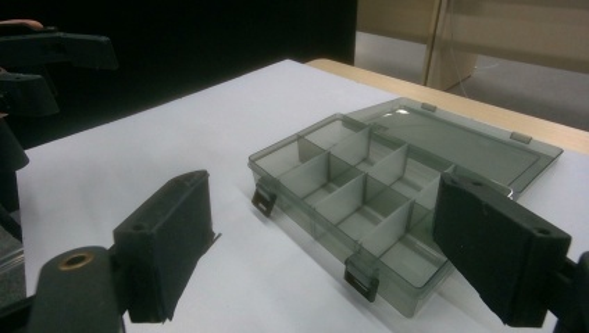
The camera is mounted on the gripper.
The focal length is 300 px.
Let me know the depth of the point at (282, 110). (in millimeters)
470 millimeters

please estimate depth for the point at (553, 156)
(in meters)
0.315 meters

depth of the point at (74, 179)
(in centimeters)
36.9 centimeters

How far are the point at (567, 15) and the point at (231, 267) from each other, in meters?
1.377 meters

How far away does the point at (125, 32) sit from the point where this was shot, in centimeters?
49.2 centimeters

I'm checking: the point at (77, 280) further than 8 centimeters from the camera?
No

